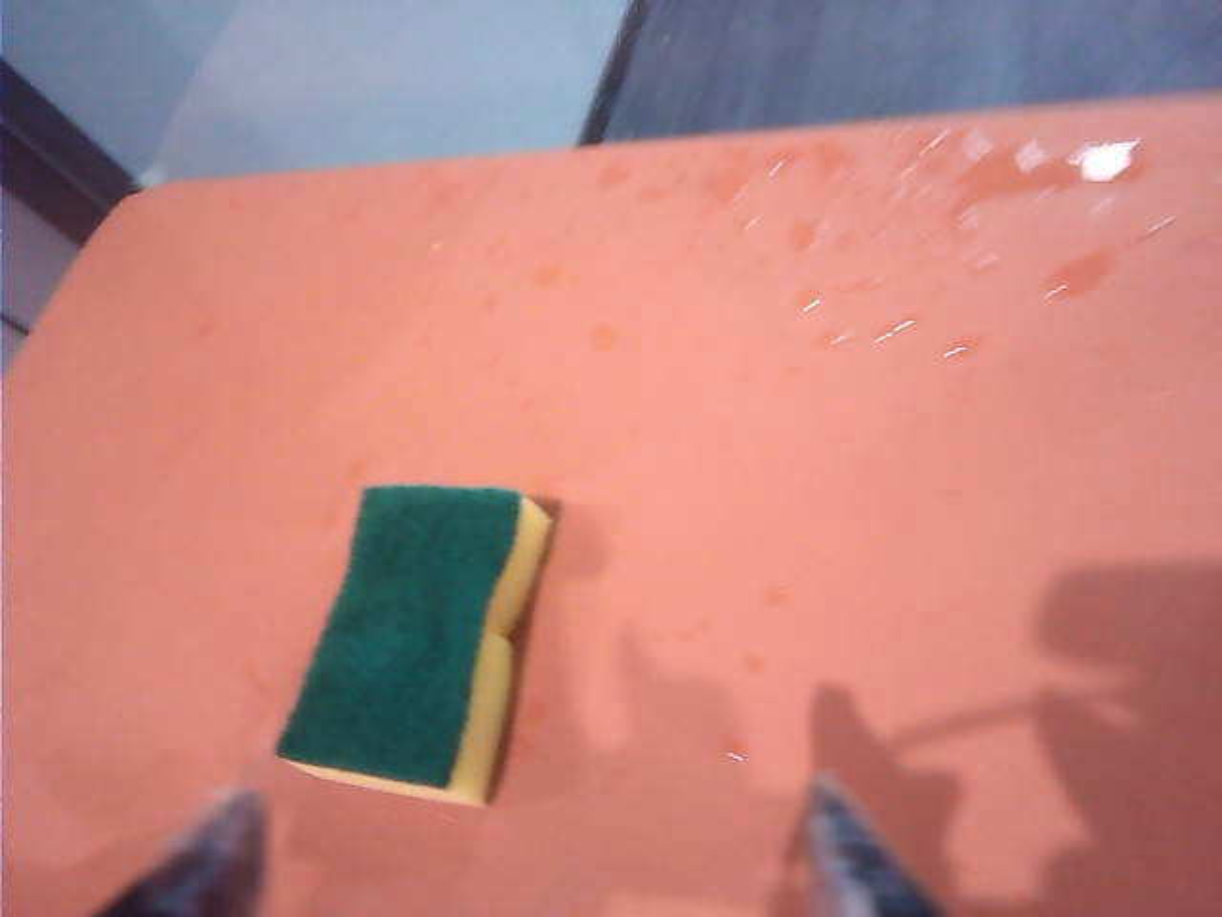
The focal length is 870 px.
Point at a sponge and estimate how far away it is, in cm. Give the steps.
Position in the image: (411, 640)
Endpoints: (381, 787), (449, 487)
Size in pixels = sqrt((449 - 381)^2 + (787 - 487)^2) = 308 px
True size: about 10.4 cm
Depth = focal length * true size / size in pixels = 870 * 10.4 / 308 = 29.4 cm
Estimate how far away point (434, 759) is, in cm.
27.2
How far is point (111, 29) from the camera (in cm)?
67.4
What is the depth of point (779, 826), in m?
0.254
